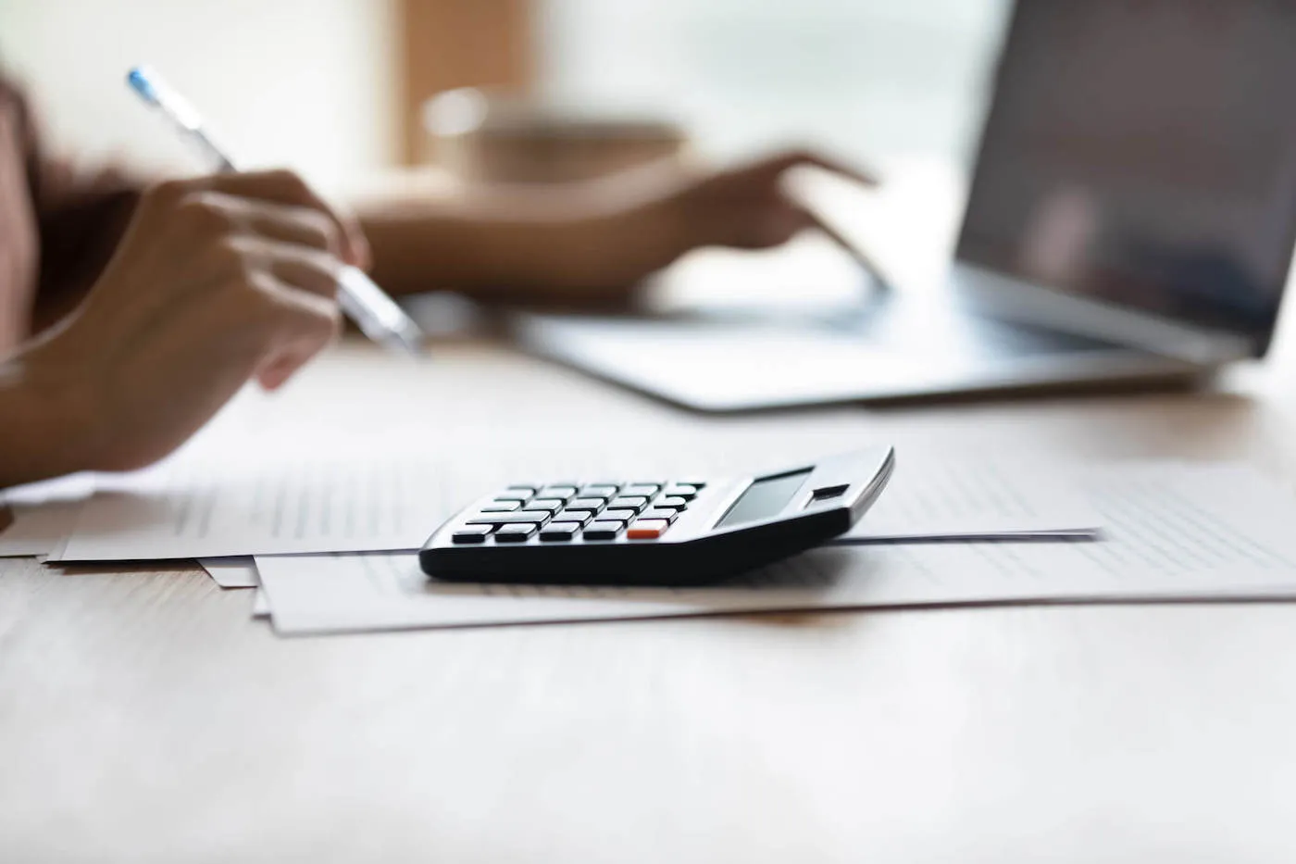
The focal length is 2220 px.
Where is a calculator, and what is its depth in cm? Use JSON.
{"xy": [656, 526], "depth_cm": 56.2}
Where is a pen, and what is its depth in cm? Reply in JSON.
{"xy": [352, 279], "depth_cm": 81.5}
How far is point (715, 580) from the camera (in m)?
0.56
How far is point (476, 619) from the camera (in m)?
0.54
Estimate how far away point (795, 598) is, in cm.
55.0
